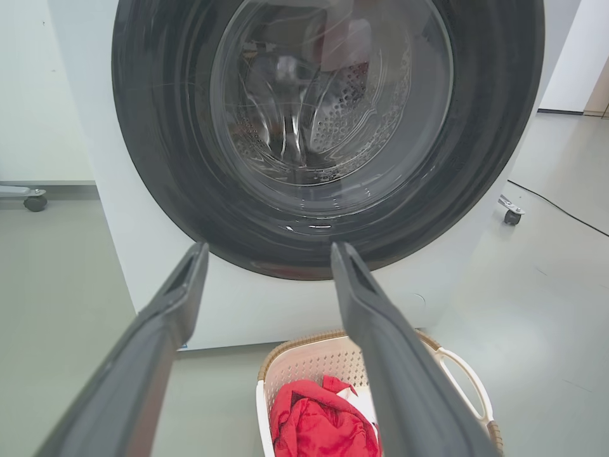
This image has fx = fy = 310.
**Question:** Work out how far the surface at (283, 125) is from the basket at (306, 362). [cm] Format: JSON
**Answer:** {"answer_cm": 36.4}

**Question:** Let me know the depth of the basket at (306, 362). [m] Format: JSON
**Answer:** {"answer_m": 0.494}

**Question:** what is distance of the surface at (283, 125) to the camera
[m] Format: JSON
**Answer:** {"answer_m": 0.422}

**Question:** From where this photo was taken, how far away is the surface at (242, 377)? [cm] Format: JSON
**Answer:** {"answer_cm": 57.0}

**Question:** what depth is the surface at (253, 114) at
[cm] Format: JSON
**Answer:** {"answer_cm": 39.8}

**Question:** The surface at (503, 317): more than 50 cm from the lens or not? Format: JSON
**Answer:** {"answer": true}

